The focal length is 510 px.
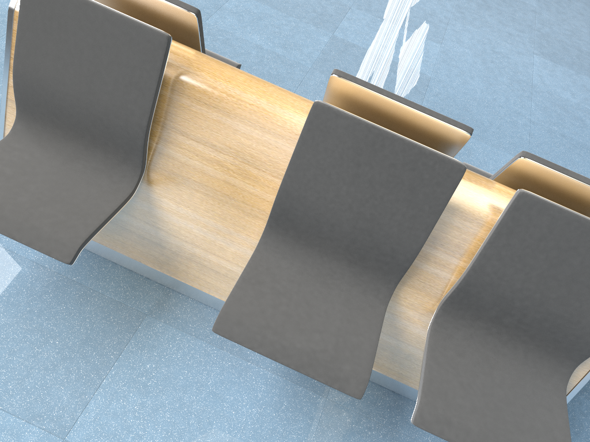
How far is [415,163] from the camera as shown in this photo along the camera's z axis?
4.96 ft

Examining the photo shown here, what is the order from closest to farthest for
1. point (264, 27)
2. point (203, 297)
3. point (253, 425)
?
1. point (253, 425)
2. point (203, 297)
3. point (264, 27)

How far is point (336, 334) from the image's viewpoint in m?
1.60

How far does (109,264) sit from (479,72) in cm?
297

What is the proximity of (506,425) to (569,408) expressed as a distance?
2.57ft

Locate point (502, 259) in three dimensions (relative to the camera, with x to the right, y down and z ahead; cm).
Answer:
(64, 12, 157)

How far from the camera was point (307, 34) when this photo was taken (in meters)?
3.47

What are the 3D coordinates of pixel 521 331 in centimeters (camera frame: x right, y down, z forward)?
(75, 36, 168)

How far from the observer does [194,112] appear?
1.67 meters

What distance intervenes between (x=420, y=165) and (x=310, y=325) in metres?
0.59

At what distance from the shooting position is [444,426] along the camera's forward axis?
150cm

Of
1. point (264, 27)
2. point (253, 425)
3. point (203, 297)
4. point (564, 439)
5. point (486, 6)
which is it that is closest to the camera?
point (564, 439)

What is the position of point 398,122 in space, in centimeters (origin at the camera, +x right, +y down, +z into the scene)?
(35, -33, 171)

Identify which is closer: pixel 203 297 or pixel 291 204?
pixel 291 204

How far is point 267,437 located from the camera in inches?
68.7

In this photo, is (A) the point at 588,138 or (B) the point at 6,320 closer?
(B) the point at 6,320

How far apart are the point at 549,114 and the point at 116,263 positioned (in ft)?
10.1

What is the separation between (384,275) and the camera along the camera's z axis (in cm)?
172

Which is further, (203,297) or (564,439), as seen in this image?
(203,297)

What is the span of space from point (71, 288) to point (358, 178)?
1.15 metres

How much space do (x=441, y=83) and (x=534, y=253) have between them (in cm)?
223

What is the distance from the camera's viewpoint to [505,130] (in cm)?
332

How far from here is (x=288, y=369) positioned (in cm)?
192
